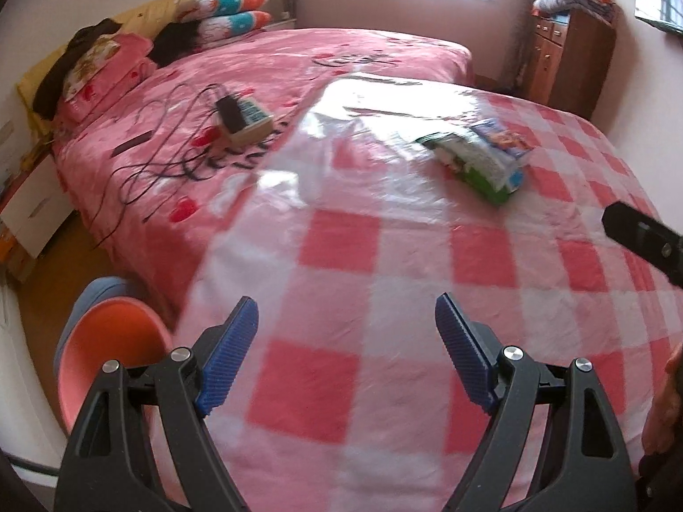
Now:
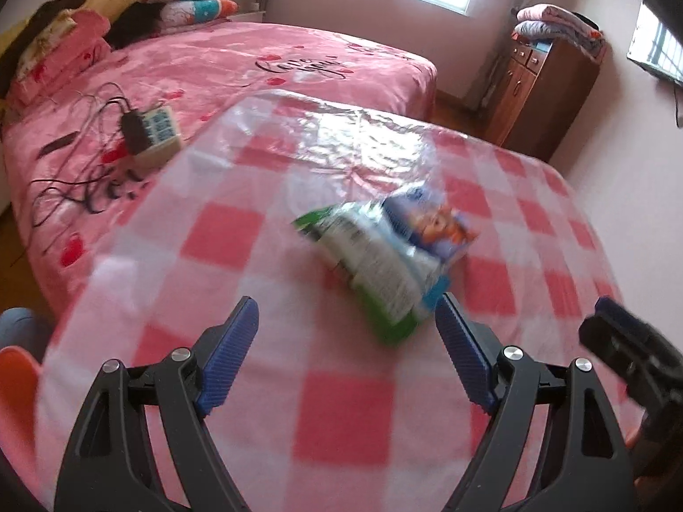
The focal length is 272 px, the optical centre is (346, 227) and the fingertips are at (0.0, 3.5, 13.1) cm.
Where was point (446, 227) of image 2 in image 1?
[513, 141]
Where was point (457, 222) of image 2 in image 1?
[520, 139]
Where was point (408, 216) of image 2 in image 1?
[488, 135]
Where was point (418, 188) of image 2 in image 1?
[489, 121]
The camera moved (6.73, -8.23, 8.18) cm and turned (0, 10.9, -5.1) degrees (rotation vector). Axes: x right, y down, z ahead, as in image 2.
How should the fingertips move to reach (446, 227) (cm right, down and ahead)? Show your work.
Same point in image 1: (513, 141)
Lens distortion: too large to triangulate
Estimated depth ≈ 20.5 cm
Right of the camera ≈ 7.9 cm
Down from the camera ≈ 0.0 cm
Offset = (right, down, depth) - fingertips = (7.9, 0.0, 20.5) - (0.0, 3.5, 13.1) = (7.9, -3.5, 7.4) cm
Would closing now pinch that exact spot? no
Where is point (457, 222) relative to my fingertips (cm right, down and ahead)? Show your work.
Same point in image 1: (520, 139)
Lens distortion: too large to triangulate
Estimated depth ≈ 21.1 cm
Right of the camera ≈ 9.2 cm
Down from the camera ≈ -0.4 cm
Offset = (right, down, depth) - fingertips = (9.2, -0.4, 21.1) - (0.0, 3.5, 13.1) = (9.2, -3.9, 8.0) cm
Would closing now pinch that exact spot? no
